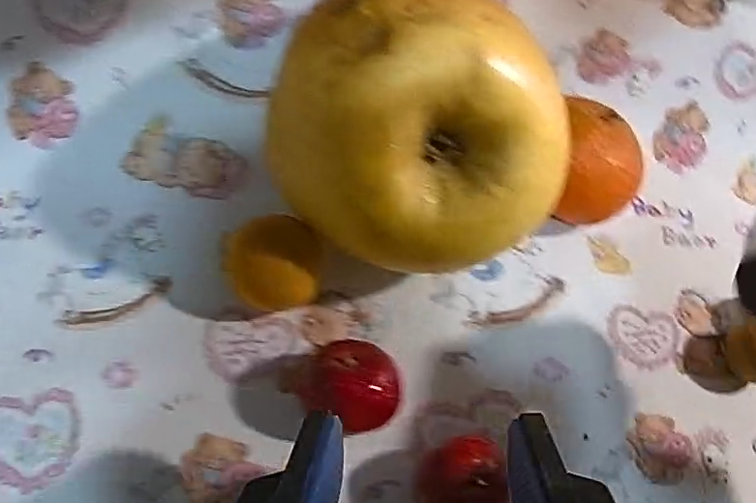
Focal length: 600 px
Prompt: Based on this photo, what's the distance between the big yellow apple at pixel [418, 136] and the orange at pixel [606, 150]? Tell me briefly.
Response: Roughly 86 mm in a straight line.

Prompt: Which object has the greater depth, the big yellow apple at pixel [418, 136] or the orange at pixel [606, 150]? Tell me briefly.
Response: The orange is more distant.

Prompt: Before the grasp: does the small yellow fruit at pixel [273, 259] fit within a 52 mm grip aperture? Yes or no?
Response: yes

